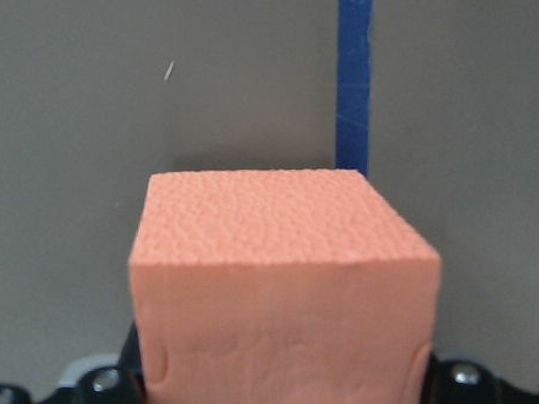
sideways + vertical offset from gripper axis to the orange block
Measure in centimetres. No need to be exact. Spell it out.
=> Right: zero centimetres, up: three centimetres.
